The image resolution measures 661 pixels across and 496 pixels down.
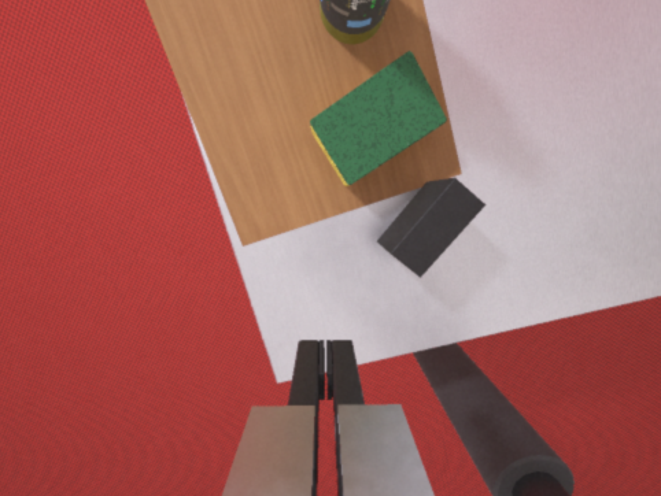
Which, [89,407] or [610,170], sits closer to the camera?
[610,170]

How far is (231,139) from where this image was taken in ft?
0.82

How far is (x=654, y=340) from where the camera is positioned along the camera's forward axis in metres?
1.06

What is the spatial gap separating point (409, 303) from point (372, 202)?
0.368 feet

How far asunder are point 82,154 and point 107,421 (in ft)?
3.41

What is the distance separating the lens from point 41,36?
822 mm

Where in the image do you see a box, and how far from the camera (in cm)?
(431,224), 20.9 cm

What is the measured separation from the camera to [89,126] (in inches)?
34.39

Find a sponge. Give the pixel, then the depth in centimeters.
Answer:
(377, 119), 21.7 centimeters

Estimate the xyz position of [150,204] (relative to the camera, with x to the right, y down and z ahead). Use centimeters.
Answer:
(-62.0, -14.9, 92.4)

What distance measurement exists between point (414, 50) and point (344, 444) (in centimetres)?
28.9

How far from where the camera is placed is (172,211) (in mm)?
930

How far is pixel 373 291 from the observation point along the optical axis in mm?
282

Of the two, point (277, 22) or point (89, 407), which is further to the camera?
point (89, 407)

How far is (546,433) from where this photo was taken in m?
1.13

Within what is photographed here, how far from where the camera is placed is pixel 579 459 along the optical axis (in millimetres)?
1159

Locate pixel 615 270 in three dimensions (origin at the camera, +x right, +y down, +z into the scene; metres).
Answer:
(0.288, 0.023, 0.283)

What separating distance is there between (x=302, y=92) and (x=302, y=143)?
43 millimetres

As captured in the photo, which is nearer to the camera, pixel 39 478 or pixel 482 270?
pixel 482 270
